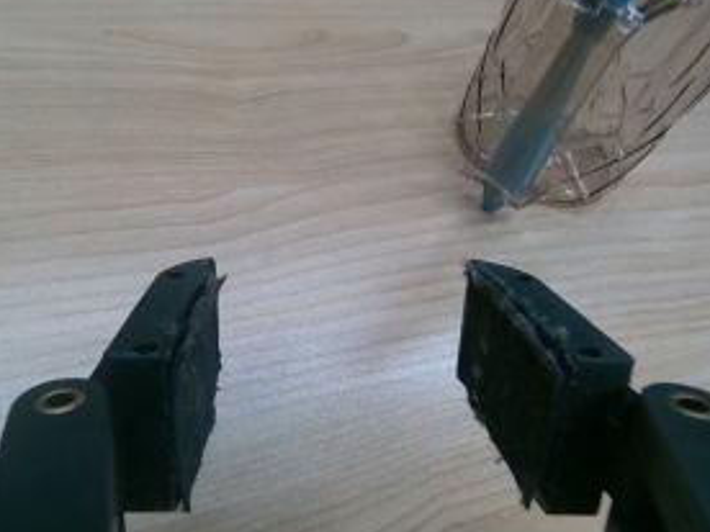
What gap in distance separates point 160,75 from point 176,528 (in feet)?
0.557

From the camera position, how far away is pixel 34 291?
15.0cm

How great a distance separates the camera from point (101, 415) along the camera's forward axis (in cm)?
6.2

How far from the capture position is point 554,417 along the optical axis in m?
0.076

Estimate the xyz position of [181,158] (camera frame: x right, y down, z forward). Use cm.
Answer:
(-6.2, -3.9, 19.4)

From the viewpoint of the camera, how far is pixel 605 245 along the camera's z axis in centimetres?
22.4

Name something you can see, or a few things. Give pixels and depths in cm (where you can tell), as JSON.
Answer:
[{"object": "toothbrush", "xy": [549, 106], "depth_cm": 16.9}, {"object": "glass", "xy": [592, 80]}]

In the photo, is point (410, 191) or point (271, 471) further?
point (410, 191)

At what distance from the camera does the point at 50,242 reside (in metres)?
0.160

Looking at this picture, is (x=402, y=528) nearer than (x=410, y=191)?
Yes

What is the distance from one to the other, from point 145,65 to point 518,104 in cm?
14.4

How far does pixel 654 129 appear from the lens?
0.665 feet

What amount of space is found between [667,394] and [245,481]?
10.0cm

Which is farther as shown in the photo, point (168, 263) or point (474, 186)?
point (474, 186)

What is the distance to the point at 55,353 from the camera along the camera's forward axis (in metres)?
0.141

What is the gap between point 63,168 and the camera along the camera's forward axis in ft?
0.583

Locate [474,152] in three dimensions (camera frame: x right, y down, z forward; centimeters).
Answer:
(4.3, -4.1, 21.0)

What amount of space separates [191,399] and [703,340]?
193 mm
